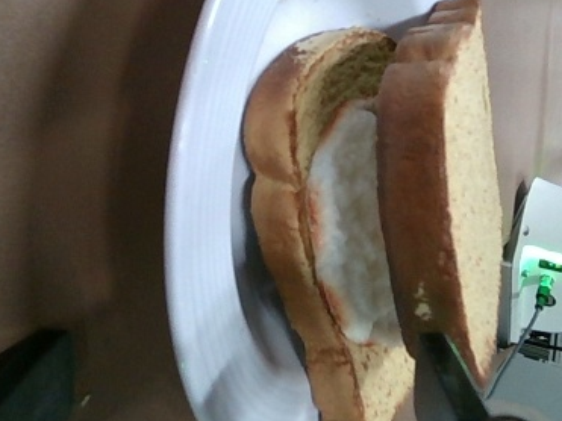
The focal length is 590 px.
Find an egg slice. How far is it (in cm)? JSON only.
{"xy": [338, 227], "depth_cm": 18.8}
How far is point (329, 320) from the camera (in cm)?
19.1
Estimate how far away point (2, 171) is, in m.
0.126
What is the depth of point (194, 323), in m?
0.135
